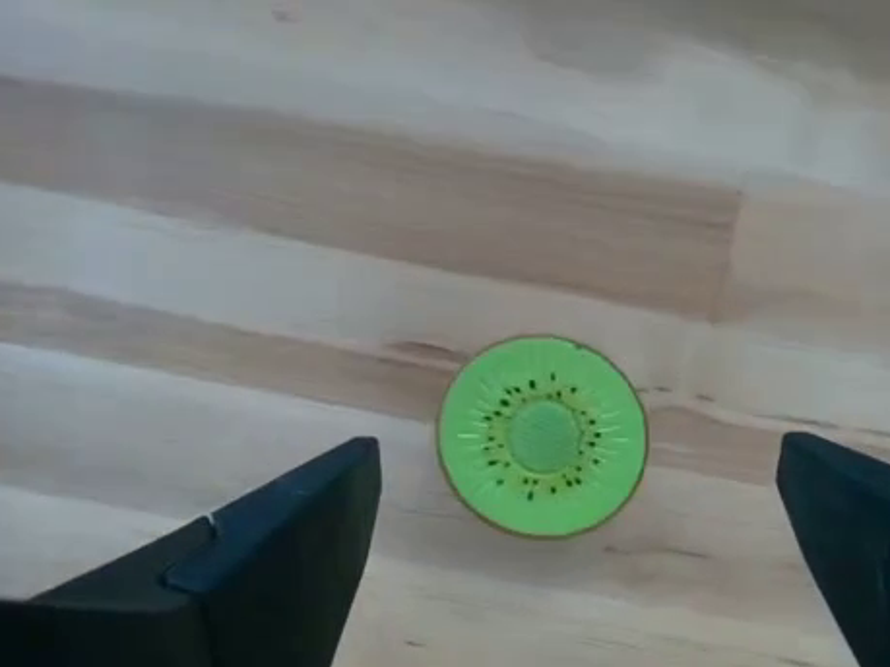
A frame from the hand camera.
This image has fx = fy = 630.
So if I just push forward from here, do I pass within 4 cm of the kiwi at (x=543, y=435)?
Yes
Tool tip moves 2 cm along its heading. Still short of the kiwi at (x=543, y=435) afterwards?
Yes
